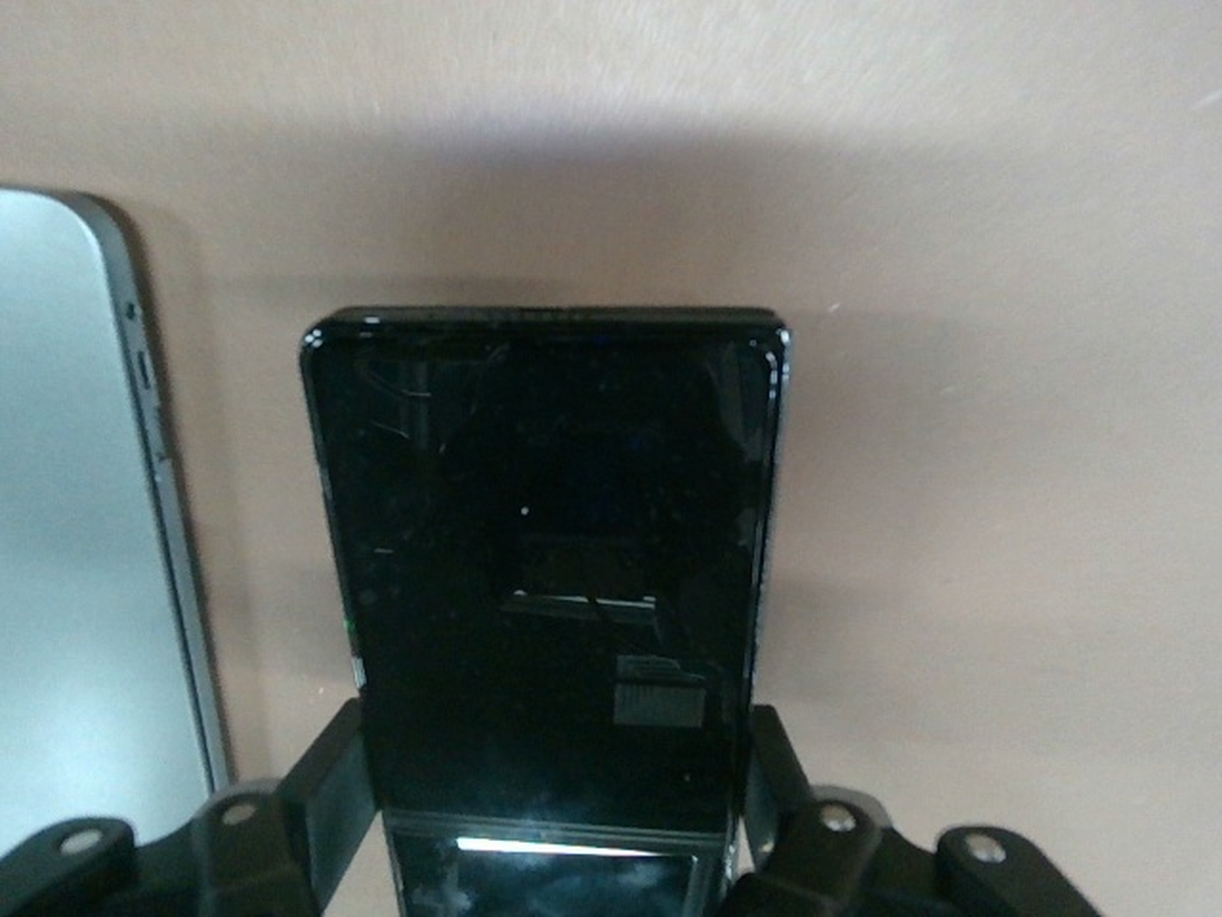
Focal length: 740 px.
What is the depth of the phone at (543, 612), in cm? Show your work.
Physical size ≈ 7.0 cm
Opposite edges: (346, 612), (758, 612)
Size in pixels = 758 - 346 = 412 px
Depth = focal length * physical size / size in pixels = 740 * 7.0 / 412 = 12.6 cm
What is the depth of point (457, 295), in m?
0.143
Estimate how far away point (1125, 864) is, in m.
0.188
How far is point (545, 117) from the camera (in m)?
0.129
